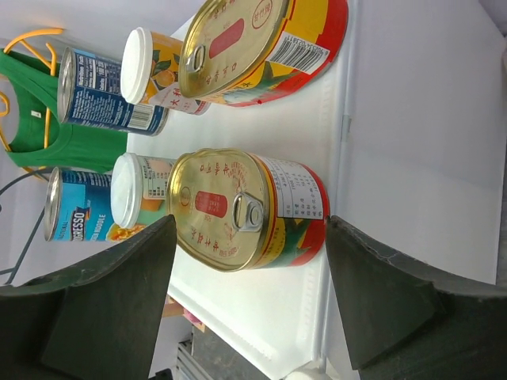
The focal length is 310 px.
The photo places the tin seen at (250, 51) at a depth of 168mm.
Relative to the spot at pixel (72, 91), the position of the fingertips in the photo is lower.
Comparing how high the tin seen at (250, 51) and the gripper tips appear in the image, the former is higher.
